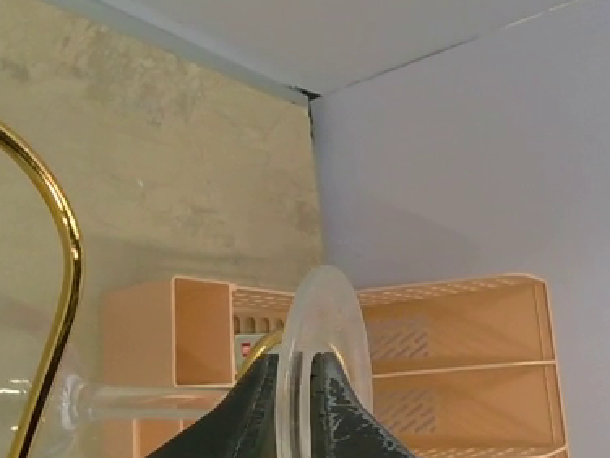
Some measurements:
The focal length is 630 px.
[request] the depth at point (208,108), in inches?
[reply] Approx. 26.9 in.
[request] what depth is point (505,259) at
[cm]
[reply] Approx. 72.3 cm.
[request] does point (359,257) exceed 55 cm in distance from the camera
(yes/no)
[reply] Yes.
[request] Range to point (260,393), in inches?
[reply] Approx. 4.5 in.
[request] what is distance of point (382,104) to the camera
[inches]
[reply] Approx. 32.8 in.
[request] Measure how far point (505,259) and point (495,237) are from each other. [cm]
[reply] Approx. 2.7 cm.
